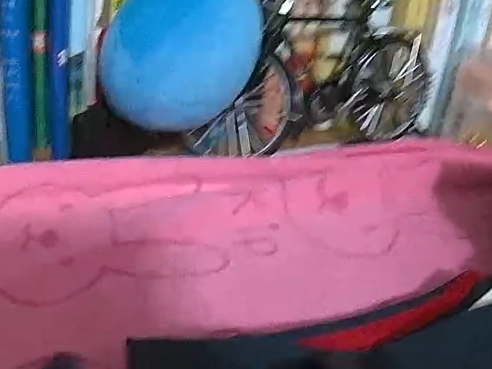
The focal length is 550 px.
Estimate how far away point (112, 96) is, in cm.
21.7
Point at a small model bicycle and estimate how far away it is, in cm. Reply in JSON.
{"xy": [373, 92], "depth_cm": 29.6}
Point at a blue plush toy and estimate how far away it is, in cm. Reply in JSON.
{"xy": [178, 52], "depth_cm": 20.4}
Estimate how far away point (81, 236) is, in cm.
20.3
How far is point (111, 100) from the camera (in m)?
0.22
